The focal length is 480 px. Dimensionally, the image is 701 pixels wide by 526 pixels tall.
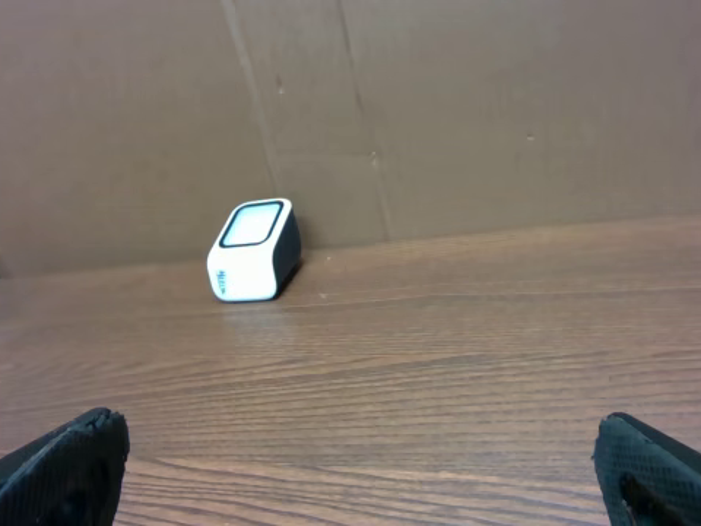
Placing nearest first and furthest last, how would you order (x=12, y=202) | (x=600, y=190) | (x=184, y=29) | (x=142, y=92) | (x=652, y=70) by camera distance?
(x=652, y=70) → (x=600, y=190) → (x=184, y=29) → (x=142, y=92) → (x=12, y=202)

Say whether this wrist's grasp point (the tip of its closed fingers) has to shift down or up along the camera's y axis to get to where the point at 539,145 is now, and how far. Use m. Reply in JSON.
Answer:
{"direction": "up", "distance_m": 0.175}

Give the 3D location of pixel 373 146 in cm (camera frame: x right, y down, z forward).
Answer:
(3.0, -15.0, 61.2)

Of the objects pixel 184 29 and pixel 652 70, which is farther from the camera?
pixel 184 29

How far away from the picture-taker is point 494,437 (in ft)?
1.043

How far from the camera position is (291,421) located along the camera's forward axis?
1.245ft

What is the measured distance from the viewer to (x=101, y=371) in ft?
1.697

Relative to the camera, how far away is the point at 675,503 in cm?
7.0

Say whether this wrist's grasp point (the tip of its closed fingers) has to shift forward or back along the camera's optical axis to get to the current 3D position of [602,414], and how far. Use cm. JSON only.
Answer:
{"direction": "forward", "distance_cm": 21.9}

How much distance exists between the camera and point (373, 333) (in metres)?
0.466

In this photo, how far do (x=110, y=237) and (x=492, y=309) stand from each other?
0.658m

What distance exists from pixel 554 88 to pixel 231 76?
40.0 centimetres

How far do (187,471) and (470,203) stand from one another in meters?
0.443

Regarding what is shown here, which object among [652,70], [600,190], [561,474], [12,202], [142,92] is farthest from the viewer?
[12,202]

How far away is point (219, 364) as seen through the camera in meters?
0.476

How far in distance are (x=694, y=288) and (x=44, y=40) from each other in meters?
0.855

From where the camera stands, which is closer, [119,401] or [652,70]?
[119,401]

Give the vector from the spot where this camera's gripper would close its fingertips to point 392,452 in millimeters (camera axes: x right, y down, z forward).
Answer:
(25, 97, 233)

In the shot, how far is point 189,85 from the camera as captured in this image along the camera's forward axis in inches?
25.36

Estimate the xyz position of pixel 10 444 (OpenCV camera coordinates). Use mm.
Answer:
(-304, 163, 435)

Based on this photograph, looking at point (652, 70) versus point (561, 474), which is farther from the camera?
point (652, 70)

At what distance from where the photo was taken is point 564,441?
0.988 ft

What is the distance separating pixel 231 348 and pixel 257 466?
17.5cm

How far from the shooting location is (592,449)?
0.292 metres

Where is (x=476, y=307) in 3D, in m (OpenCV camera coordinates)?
(0.126, 0.044, 0.465)

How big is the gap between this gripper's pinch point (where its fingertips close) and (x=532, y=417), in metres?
0.272

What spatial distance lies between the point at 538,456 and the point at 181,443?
0.270m
